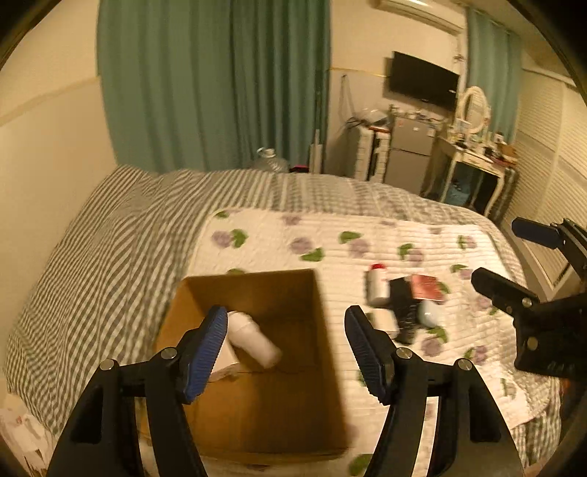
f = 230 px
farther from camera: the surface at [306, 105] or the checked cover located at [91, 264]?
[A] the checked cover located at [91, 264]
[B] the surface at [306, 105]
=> B
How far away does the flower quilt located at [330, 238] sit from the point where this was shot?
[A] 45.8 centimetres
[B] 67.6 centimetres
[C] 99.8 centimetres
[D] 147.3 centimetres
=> A
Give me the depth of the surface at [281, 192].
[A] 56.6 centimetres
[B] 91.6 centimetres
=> A
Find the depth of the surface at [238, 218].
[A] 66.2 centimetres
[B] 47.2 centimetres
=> B
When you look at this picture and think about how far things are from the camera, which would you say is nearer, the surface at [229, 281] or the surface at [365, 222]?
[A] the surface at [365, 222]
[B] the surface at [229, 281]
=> B
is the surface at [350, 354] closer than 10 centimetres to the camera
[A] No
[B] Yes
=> A
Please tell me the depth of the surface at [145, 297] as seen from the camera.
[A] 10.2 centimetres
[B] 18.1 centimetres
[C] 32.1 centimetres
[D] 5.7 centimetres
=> C
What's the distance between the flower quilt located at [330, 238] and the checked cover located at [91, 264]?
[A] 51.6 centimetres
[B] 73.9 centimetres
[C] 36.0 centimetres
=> A
